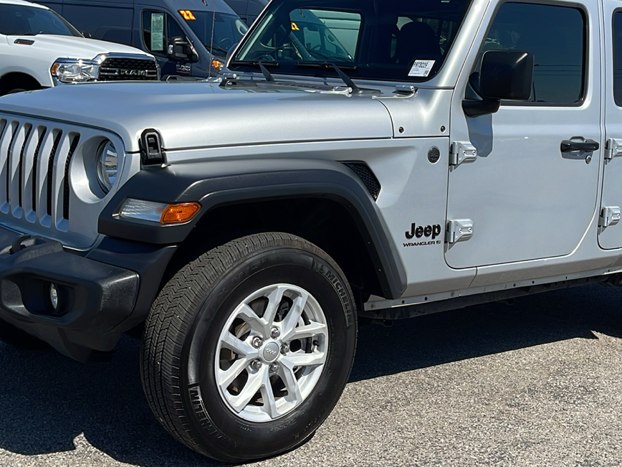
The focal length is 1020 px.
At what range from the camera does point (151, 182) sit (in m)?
3.51

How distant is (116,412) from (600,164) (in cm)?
256

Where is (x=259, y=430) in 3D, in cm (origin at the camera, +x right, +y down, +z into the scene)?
(-19, 73, 381)

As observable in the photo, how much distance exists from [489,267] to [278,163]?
4.28 feet

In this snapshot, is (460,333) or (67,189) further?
(460,333)

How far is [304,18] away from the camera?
16.8 ft

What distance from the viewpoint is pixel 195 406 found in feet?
11.8

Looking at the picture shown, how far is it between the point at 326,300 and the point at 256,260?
39cm

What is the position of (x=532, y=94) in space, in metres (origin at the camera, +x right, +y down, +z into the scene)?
(1.02, -0.64, 4.65)

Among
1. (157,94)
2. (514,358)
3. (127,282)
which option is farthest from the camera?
(514,358)

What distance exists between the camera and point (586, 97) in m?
4.86

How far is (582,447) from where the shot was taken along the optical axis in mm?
4127

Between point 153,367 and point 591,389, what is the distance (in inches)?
91.1

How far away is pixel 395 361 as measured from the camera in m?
5.19

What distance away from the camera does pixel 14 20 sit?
14.2 metres

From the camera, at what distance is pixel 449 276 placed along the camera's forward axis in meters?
4.42

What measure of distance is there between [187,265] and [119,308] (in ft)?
1.03

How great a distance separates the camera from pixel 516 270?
469 cm

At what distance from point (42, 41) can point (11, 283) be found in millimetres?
10571

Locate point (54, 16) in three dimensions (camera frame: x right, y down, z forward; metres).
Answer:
(-3.70, -3.13, 14.81)

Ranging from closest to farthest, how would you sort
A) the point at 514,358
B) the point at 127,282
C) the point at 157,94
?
the point at 127,282, the point at 157,94, the point at 514,358

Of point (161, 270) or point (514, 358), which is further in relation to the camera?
point (514, 358)

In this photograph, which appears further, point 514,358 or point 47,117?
point 514,358
